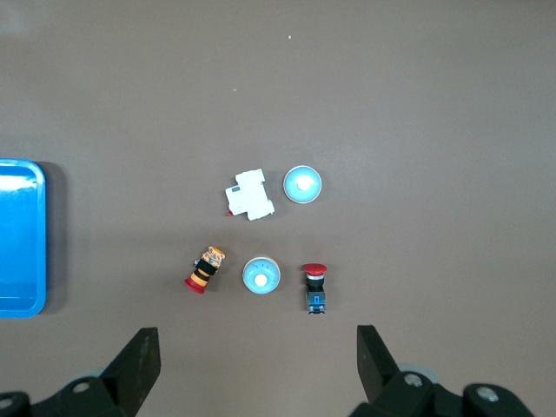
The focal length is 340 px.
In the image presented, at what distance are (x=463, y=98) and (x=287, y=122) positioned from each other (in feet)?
0.996

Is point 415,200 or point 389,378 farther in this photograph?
point 415,200

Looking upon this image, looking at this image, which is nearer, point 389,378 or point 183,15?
point 389,378

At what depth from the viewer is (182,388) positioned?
59.8cm

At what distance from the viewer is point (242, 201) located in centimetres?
54.4

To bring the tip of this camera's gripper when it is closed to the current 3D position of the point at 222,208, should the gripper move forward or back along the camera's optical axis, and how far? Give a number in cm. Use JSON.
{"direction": "forward", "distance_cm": 41.5}

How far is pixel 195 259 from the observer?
1.915 ft

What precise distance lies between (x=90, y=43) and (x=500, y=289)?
826mm

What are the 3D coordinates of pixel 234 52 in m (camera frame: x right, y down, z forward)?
(-0.077, -0.265, 0.563)

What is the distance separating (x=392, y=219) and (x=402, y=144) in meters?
0.130

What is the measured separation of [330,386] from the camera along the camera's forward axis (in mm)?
600

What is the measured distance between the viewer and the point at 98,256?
22.87 inches

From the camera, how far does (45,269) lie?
55.5 cm

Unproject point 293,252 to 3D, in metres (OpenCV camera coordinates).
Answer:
(0.023, 0.074, 0.585)

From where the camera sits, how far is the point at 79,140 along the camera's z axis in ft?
1.865

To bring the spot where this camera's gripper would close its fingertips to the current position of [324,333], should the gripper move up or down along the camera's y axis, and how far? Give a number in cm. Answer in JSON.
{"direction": "down", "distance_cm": 15.9}

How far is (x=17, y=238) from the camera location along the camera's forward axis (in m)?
0.574

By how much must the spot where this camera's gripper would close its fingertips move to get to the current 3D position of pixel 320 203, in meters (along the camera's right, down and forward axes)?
(0.080, -0.070, 0.416)

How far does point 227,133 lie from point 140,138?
148 mm

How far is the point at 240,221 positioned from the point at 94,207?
9.95 inches

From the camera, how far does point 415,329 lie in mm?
595

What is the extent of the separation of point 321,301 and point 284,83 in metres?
0.368

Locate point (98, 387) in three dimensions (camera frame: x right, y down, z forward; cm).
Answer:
(-5.7, 5.5, 10.4)

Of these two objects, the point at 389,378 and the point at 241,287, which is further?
the point at 241,287

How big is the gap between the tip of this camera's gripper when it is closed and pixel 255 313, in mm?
445
